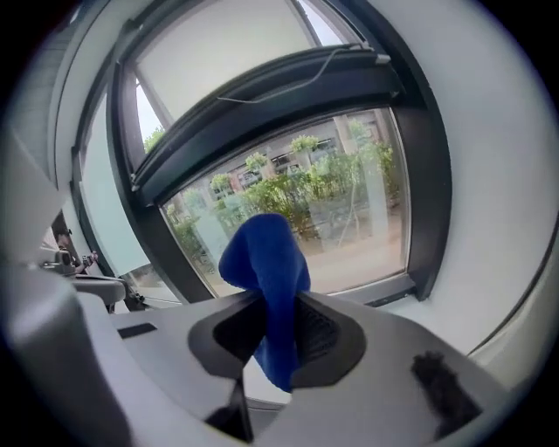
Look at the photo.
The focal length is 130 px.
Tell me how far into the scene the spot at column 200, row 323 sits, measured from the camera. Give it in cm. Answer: 5.1
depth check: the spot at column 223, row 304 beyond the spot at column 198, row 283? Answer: No
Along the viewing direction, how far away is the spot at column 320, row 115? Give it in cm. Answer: 25.0
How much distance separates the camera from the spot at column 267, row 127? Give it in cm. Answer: 24.6
